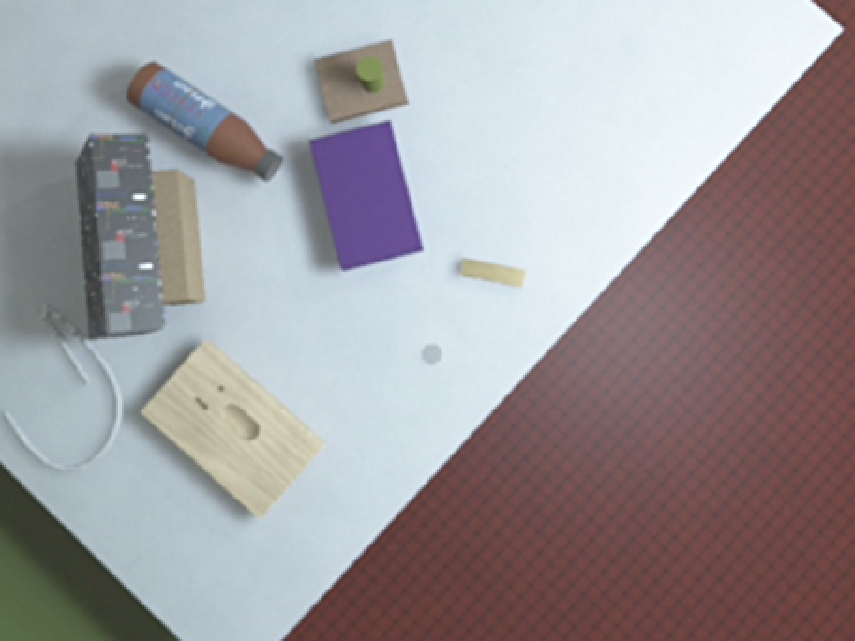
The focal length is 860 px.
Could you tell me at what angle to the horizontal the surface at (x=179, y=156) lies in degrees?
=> 0
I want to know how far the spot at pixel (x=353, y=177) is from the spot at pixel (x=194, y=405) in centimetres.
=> 26
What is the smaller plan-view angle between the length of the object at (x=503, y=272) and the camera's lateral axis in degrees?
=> 11
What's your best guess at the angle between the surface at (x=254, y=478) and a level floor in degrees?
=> 0
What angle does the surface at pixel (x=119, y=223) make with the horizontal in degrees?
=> 29
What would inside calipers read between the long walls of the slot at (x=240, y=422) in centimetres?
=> 2
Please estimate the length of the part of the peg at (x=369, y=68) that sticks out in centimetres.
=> 4
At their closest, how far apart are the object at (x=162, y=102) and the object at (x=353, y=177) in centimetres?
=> 3
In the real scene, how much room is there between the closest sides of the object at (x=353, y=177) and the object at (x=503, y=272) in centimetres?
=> 4
